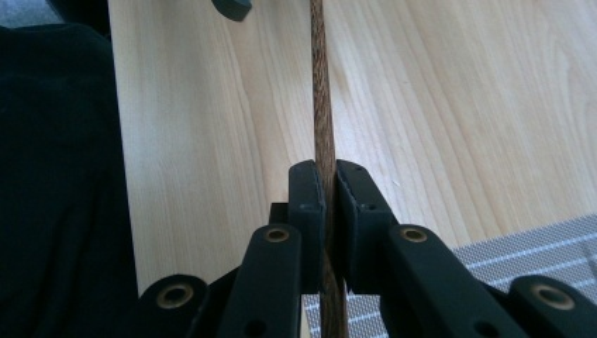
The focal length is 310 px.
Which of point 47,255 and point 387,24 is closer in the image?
point 47,255

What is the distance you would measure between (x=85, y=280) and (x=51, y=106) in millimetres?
136

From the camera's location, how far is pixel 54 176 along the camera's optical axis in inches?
8.28

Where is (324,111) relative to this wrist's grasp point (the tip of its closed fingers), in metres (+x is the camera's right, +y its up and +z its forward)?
(0.002, 0.029, 0.011)

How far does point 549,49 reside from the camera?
0.235 meters

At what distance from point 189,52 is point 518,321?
0.239 metres

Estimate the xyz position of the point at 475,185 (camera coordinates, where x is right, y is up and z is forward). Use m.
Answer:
(0.120, -0.011, 0.206)

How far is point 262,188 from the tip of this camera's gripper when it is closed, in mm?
95

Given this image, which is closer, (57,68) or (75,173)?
(75,173)

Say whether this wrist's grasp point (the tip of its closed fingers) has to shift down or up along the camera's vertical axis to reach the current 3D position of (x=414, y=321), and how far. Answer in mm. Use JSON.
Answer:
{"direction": "down", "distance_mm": 23}

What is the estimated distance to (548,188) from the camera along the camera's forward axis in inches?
8.13

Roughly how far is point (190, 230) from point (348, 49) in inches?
6.72

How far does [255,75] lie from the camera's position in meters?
0.223

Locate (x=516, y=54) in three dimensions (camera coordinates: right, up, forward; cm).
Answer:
(16.8, 8.8, 23.3)

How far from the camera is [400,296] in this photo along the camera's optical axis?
65mm

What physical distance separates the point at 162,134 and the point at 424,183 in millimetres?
181

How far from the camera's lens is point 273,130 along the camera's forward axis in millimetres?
213

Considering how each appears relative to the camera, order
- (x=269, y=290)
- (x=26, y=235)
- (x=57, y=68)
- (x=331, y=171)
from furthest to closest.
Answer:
(x=57, y=68)
(x=26, y=235)
(x=331, y=171)
(x=269, y=290)

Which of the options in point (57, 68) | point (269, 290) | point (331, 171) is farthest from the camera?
point (57, 68)

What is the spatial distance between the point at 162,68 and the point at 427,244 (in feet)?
0.722

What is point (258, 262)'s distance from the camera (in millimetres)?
63

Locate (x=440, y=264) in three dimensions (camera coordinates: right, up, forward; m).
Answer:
(0.028, -0.019, 0.061)

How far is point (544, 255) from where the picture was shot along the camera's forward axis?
19.5 centimetres

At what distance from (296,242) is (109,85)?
0.263m

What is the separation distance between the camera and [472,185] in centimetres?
20.6

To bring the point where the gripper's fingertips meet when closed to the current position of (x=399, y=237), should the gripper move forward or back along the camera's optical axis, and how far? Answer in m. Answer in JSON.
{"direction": "back", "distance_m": 0.042}

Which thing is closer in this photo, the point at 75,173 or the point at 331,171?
the point at 331,171
